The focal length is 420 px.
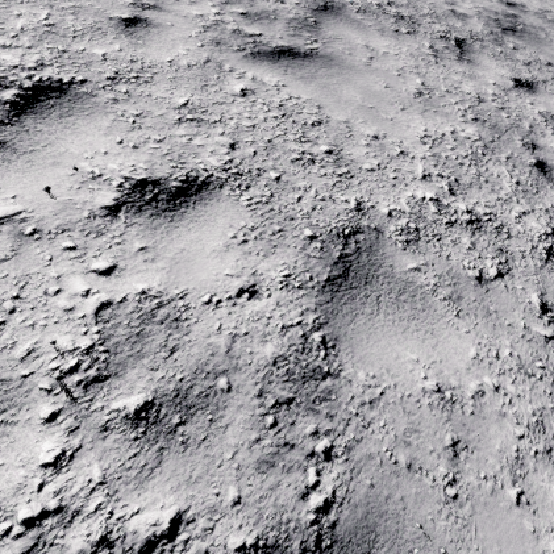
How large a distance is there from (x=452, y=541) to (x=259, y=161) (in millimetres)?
2325

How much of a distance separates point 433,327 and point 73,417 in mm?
1904

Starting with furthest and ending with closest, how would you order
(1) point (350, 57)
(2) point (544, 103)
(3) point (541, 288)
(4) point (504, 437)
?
1. (2) point (544, 103)
2. (1) point (350, 57)
3. (3) point (541, 288)
4. (4) point (504, 437)

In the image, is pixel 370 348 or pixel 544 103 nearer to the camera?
pixel 370 348

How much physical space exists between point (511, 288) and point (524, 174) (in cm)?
180

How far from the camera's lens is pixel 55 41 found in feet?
9.66

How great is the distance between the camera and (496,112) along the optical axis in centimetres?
495

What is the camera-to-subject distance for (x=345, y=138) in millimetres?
3414

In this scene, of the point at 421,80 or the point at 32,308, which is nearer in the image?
the point at 32,308

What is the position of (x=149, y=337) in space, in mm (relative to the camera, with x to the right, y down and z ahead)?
(-560, 266, 1815)

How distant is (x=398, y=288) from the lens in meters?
2.54

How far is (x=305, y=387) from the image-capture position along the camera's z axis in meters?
1.92

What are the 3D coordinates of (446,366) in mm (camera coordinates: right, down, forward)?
(910, 484, 2305)

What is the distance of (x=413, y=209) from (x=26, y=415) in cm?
270

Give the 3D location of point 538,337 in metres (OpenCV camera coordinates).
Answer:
(1.66, 0.39, 2.75)

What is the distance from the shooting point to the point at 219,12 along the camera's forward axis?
412cm

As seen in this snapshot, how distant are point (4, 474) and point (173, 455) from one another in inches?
21.6

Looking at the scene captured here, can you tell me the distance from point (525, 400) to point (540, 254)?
4.76ft

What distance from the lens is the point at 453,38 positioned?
619 cm

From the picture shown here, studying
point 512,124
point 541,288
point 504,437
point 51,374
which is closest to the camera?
point 51,374

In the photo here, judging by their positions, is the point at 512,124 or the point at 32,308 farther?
the point at 512,124

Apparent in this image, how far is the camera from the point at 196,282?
2.08 meters

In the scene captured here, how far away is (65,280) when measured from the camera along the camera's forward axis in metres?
1.85
